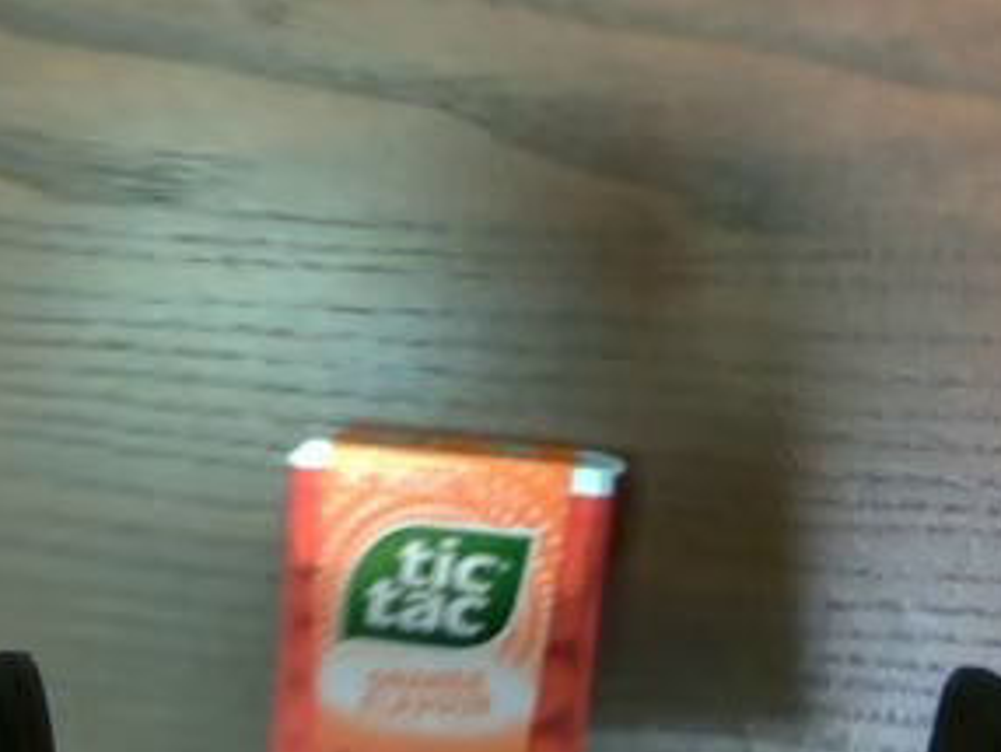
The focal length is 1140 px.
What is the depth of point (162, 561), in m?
0.15
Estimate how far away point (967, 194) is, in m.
0.14
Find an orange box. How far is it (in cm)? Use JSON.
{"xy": [446, 529], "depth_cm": 13.4}
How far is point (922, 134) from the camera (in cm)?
14.3
